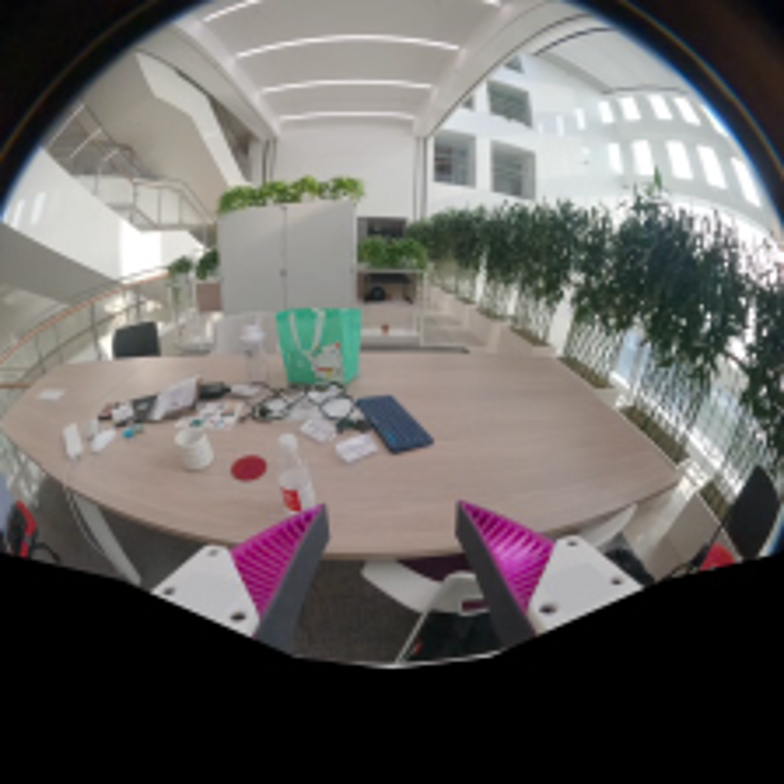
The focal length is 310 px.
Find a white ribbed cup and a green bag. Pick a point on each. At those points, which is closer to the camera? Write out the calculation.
White ribbed cup: pixel (194, 446), depth ≈ 58.6 cm
Green bag: pixel (316, 344), depth ≈ 96.9 cm
Compare the depths: 58.6 < 96.9
Closer: white ribbed cup
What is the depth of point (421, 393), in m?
1.04
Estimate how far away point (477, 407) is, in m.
0.97
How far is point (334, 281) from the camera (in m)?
3.06
